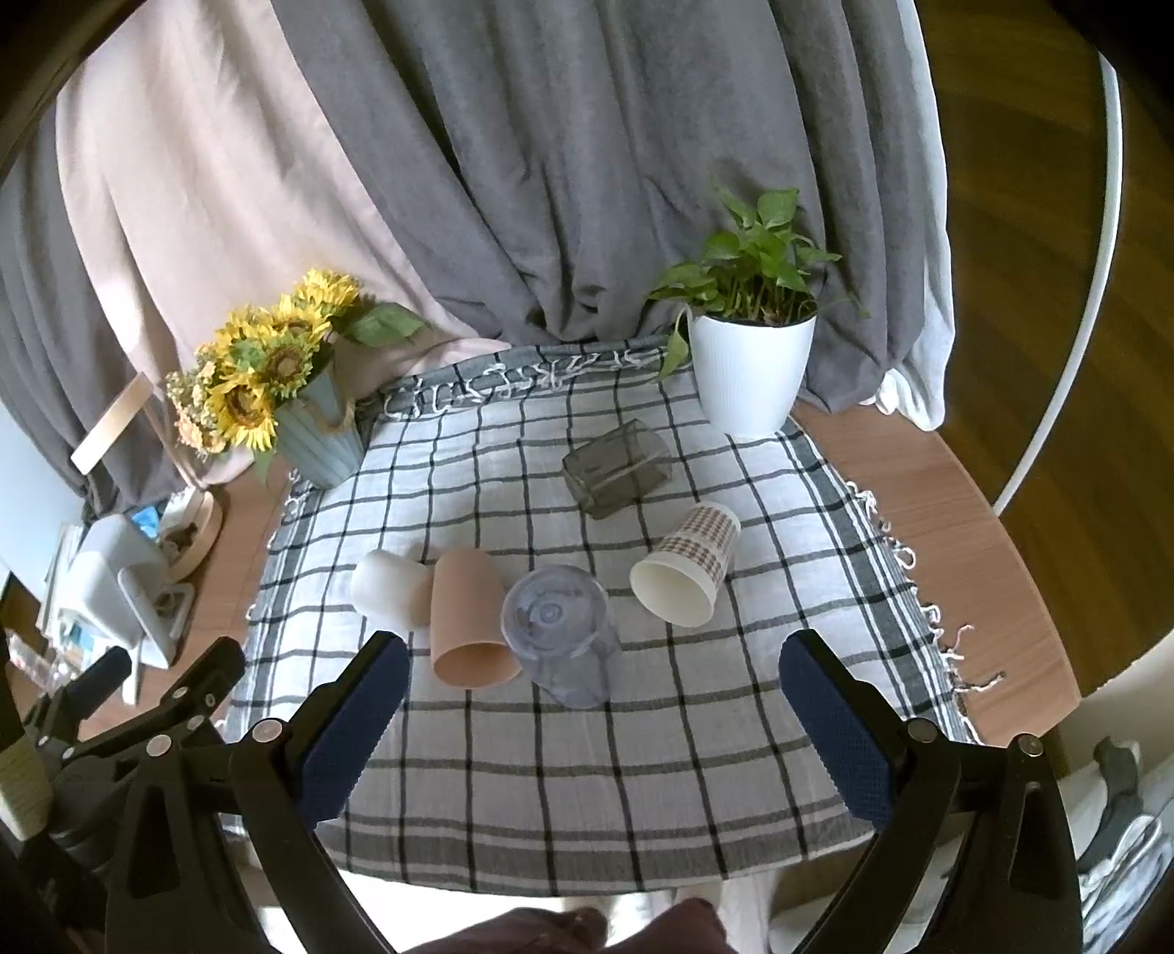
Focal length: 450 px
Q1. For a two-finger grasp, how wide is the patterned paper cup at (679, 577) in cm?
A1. 5.8

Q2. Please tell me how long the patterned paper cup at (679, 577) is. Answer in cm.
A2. 10.4

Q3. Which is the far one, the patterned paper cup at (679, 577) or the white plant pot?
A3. white plant pot

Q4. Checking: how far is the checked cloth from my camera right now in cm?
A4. 27.7

